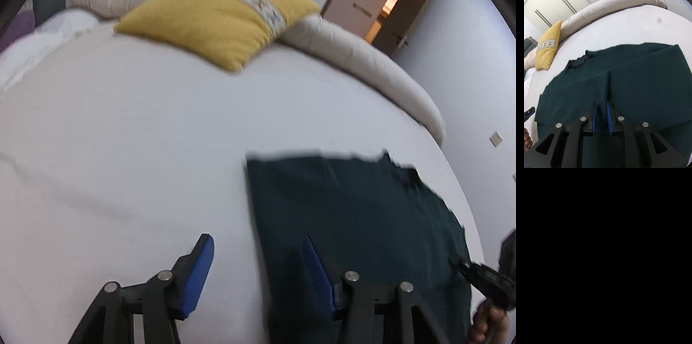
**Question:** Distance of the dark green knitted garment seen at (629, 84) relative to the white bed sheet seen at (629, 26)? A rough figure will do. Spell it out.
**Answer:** twenty-three centimetres

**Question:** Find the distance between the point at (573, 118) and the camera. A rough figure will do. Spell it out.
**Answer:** fifteen centimetres

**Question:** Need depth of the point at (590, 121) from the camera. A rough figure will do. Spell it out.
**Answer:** eight centimetres

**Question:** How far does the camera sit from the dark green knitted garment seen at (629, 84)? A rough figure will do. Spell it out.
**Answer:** thirteen centimetres

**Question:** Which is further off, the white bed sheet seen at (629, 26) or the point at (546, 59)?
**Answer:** the point at (546, 59)

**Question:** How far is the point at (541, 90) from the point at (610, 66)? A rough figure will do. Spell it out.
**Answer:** thirty-nine centimetres

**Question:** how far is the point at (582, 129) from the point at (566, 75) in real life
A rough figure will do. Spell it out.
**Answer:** twenty-three centimetres

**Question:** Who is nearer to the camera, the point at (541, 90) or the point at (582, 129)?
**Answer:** the point at (582, 129)

